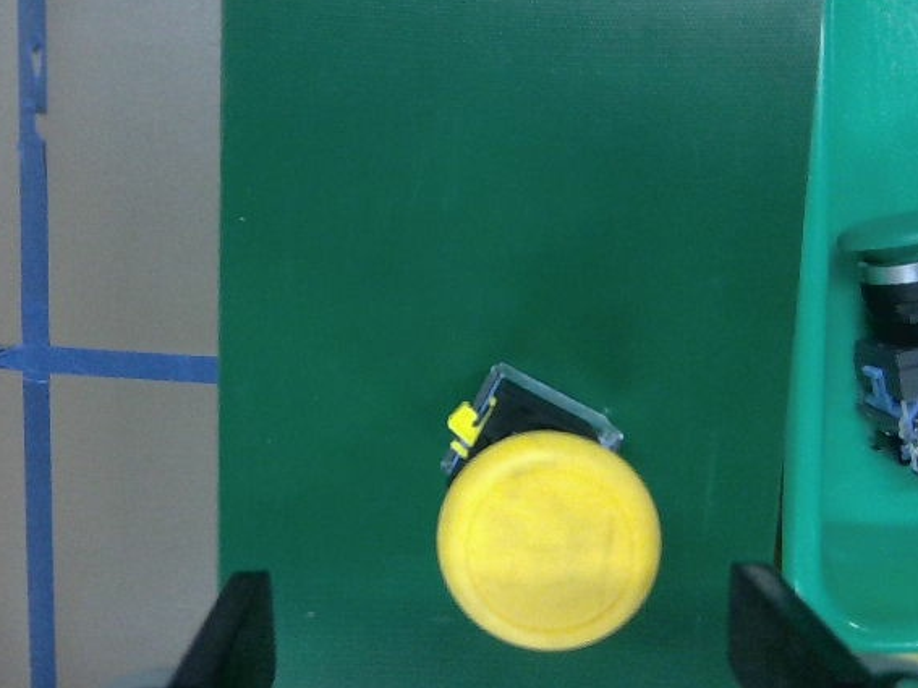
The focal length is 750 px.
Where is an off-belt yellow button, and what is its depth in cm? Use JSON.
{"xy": [546, 525], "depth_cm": 14.6}
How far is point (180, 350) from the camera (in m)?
0.27
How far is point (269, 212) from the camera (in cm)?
19.5
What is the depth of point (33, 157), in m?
0.27
